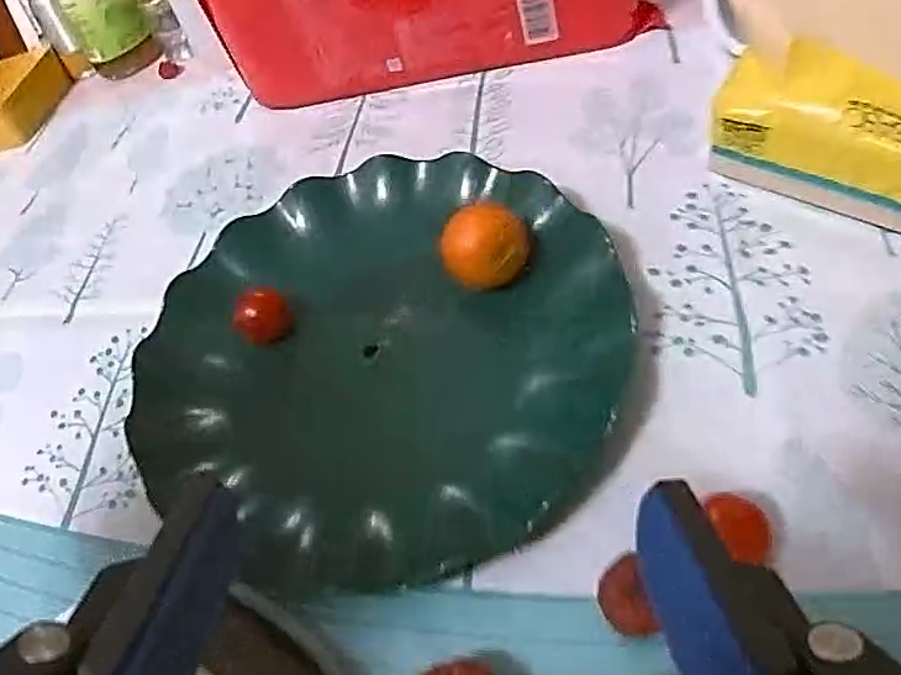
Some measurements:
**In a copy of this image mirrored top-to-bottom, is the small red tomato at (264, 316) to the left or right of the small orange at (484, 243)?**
left

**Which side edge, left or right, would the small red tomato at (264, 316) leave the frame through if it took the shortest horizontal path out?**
left

